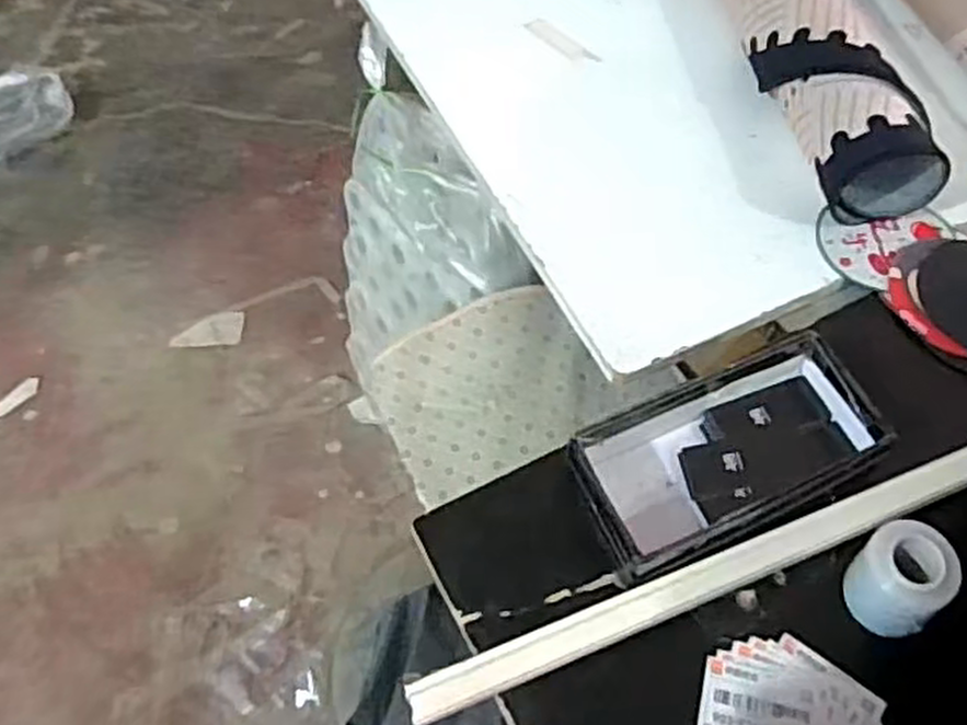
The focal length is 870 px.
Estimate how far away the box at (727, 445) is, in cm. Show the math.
Edges: (595, 517), (866, 399)
True size ~ 22.0 cm
Size in pixels = sqrt((866 - 595)**2 + (517 - 399)**2) = 296 px
Distance = focal length * true size / size in pixels = 870 * 22.0 / 296 = 64.7 cm
